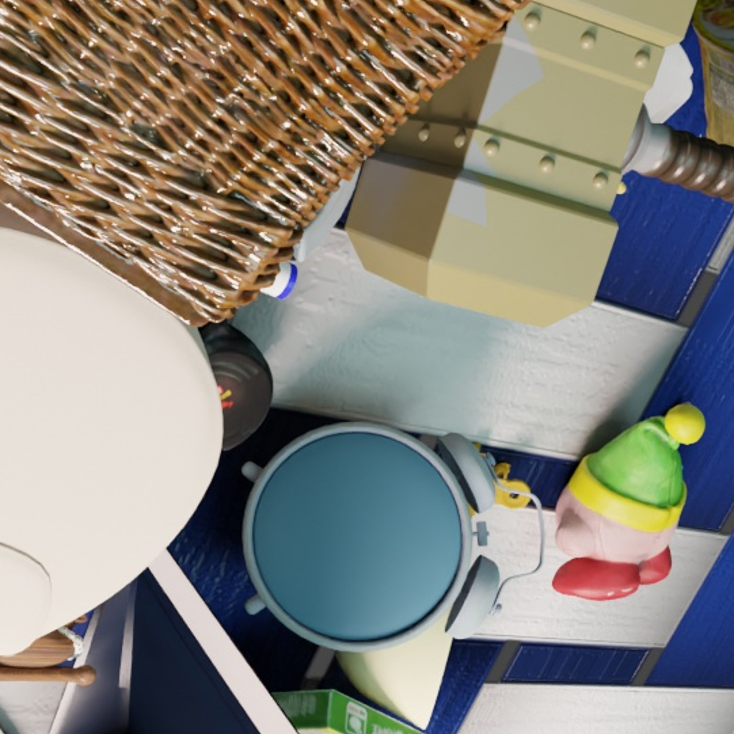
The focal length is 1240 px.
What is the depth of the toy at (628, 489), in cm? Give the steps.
Edges: (645, 418), (599, 600)
Actual span ≈ 12.3 cm
Apparent span = √((645 - 599)² + (600 - 418)²) = 188 px
Depth = focal length · actual span / apparent span = 1240 · 12.3 / 188 = 81.1 cm
